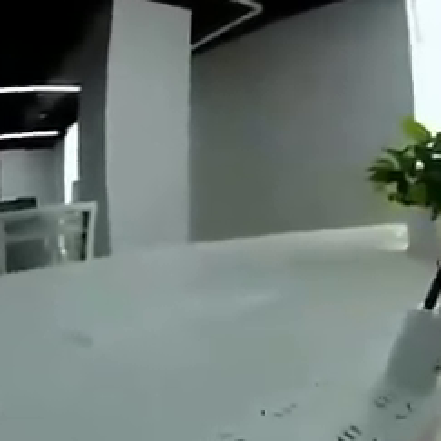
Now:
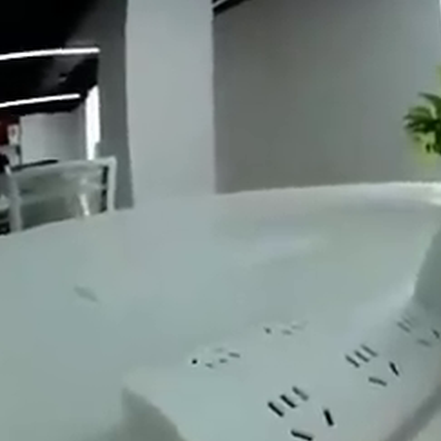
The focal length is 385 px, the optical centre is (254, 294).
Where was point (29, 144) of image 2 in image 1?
[8, 179]
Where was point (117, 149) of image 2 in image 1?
[96, 192]
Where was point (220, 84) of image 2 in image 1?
[196, 128]
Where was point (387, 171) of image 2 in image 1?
[356, 215]
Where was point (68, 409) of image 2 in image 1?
[80, 430]
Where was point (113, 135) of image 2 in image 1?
[91, 175]
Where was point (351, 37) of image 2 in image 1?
[323, 83]
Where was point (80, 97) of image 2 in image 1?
[59, 134]
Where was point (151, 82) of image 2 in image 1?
[129, 126]
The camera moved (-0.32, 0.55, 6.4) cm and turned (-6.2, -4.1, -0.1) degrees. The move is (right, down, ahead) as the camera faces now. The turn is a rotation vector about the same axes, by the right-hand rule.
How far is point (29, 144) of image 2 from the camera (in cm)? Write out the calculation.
In image 1: (8, 179)
Lens distortion: too large to triangulate
Depth by eye ≈ 440.7 cm
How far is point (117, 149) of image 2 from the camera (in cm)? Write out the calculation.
In image 1: (96, 192)
Lens distortion: too large to triangulate
Depth by eye ≈ 249.6 cm
